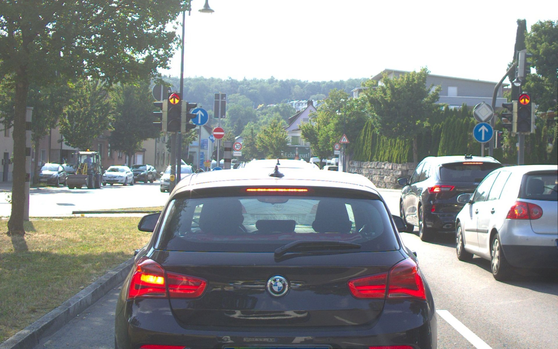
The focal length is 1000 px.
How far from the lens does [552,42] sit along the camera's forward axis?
54.6 meters

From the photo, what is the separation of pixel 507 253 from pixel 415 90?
48900mm

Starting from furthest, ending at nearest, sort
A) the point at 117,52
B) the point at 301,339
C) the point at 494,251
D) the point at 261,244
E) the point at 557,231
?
the point at 117,52 → the point at 494,251 → the point at 557,231 → the point at 261,244 → the point at 301,339

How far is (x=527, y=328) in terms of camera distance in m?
9.18

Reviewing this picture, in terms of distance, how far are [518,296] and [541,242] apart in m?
0.98

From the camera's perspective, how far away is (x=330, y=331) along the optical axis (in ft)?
16.0

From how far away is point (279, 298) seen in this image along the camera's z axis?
15.9 ft

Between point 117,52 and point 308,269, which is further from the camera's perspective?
point 117,52

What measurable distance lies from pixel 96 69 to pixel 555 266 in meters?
8.01

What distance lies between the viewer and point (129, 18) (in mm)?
18176

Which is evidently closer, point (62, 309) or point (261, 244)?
point (261, 244)

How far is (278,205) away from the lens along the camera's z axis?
17.0ft

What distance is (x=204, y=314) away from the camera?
4889mm

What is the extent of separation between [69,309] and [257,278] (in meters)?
4.84

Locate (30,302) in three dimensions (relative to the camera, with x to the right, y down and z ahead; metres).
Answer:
(-2.36, 1.25, 9.52)

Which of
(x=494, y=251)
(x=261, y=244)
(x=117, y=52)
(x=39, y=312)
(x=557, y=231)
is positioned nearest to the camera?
(x=261, y=244)

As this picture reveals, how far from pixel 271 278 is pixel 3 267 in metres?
8.80

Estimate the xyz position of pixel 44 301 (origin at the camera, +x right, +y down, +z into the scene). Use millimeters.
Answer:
(-2223, 1241, 9510)

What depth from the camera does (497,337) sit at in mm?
8676

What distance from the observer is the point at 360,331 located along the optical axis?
489 cm

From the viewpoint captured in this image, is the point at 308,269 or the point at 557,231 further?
the point at 557,231

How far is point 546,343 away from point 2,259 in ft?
26.6

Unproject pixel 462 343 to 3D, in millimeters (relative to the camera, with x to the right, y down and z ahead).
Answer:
(1544, 1423, 8279)
